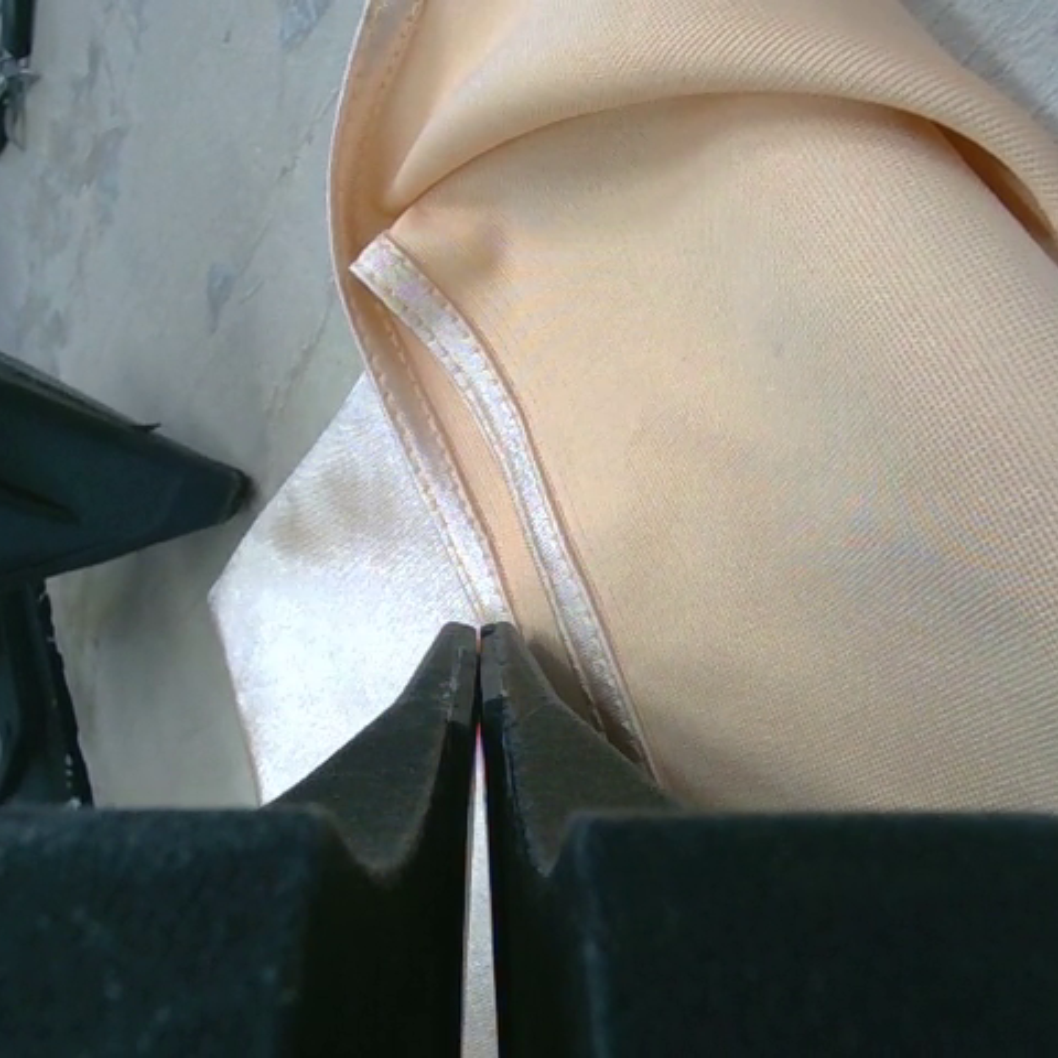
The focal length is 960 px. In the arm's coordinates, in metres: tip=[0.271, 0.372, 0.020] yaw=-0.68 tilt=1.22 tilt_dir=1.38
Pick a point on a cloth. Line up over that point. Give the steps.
Cloth: pixel (818, 483)
Where the gripper would land: (504, 642)
Gap right in the picture ≈ 0.058 m
Gap up in the picture ≈ 0.019 m
Picture right, in the arm's axes = (cos(yaw), sin(yaw)) = (cos(-0.68), sin(-0.68)) = (0.778, -0.629)
Picture up, in the arm's axes = (-sin(yaw), cos(yaw)) = (0.629, 0.778)
Move = gap right × picture right + gap up × picture up = 0.058 × (0.778, -0.629) + 0.019 × (0.629, 0.778) = (0.057, -0.022) m
Target = tip + move = (0.271, 0.372) + (0.057, -0.022) = (0.328, 0.350) m
Distance to move = √(0.057² + (-0.022)²) = 0.061 m
Lined up before the move (within 0.02 m)? 0.061 ≥ 0.02, so no
